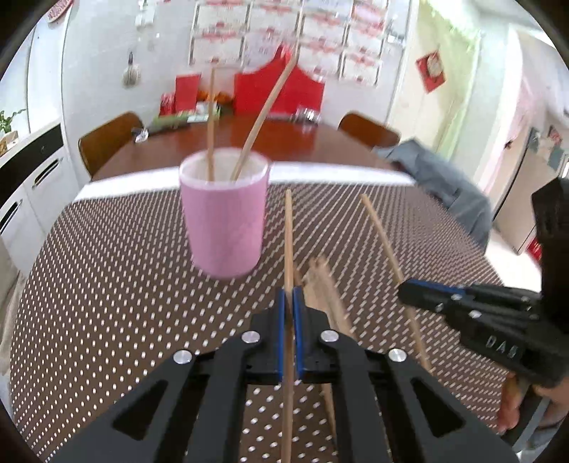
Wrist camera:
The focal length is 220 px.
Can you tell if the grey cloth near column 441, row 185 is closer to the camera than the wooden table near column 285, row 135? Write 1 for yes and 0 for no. 1
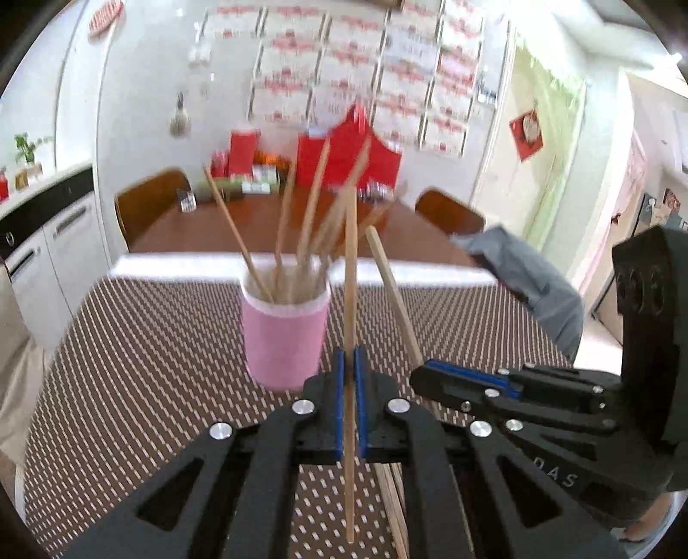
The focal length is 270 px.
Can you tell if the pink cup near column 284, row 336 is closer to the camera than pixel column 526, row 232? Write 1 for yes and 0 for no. 1
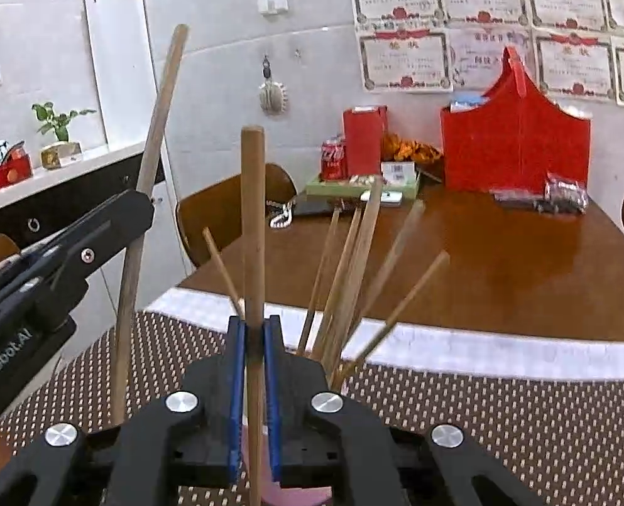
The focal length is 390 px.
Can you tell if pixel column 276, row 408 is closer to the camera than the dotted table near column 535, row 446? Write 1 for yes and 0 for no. 1
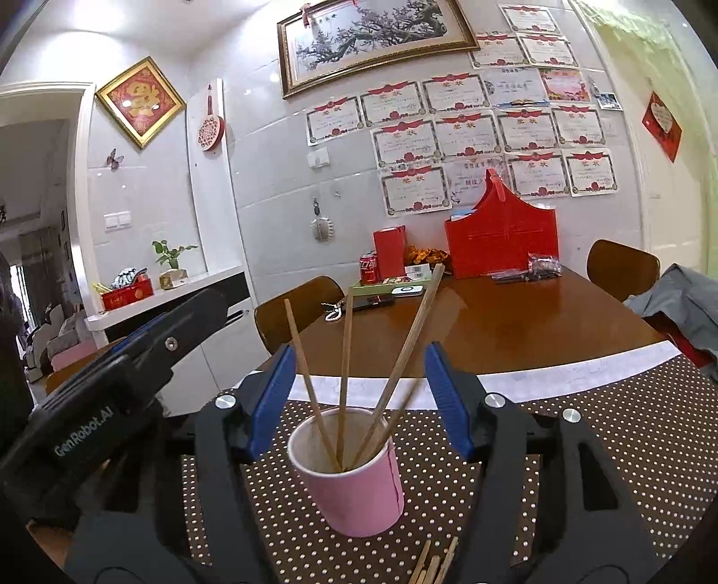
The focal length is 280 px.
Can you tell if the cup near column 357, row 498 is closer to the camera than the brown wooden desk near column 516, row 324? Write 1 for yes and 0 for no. 1
